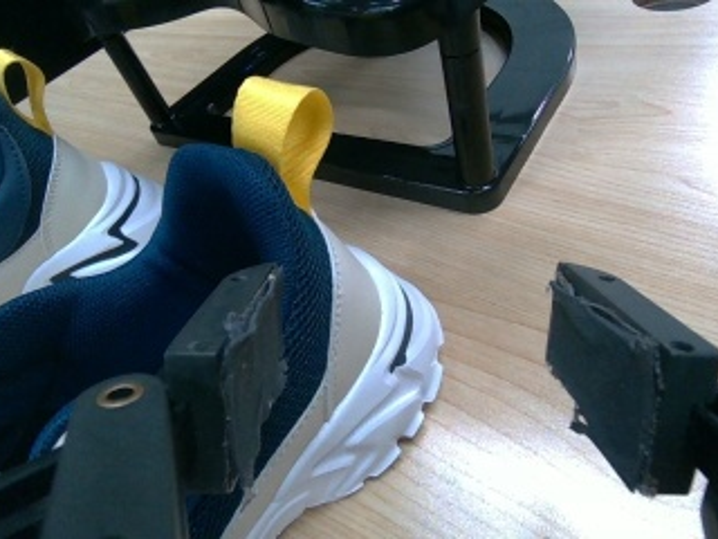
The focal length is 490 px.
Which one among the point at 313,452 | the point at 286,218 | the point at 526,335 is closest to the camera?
the point at 286,218

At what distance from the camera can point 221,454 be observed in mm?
69

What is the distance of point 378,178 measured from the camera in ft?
0.838

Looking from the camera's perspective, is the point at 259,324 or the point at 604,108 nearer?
the point at 259,324

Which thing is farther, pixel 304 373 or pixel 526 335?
pixel 526 335

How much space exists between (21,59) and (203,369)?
0.218 metres

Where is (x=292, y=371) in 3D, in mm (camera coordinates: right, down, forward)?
(-16, 25, 120)

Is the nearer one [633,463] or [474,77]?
[633,463]

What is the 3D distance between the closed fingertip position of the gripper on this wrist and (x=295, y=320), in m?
0.029

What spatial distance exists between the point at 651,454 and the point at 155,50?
0.560 m

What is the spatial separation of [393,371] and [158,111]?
0.287 meters

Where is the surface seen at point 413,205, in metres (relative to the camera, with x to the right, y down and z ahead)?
(0.028, -0.033, 0.248)

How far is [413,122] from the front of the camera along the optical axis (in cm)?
29.6

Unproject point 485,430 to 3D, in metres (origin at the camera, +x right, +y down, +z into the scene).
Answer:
(0.043, 0.055, 0.165)

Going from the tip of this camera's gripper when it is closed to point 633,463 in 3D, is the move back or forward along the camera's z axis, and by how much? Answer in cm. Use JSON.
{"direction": "back", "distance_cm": 3.8}

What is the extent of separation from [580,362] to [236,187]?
8.6cm

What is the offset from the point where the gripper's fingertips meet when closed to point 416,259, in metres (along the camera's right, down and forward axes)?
(0.014, -0.011, 0.112)

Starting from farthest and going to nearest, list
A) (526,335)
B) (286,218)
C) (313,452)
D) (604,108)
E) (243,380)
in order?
(604,108) > (526,335) > (313,452) > (286,218) > (243,380)

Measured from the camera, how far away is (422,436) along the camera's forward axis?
170mm

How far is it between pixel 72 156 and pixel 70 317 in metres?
0.140

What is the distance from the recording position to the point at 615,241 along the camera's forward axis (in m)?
0.200

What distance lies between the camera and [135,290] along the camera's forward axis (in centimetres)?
14.6

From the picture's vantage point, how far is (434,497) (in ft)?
0.512

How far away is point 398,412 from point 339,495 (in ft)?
0.109

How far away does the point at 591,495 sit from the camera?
5.67 inches

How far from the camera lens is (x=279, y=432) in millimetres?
123

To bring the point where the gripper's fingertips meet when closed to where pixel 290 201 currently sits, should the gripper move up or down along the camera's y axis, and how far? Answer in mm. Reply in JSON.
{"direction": "up", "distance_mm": 23}
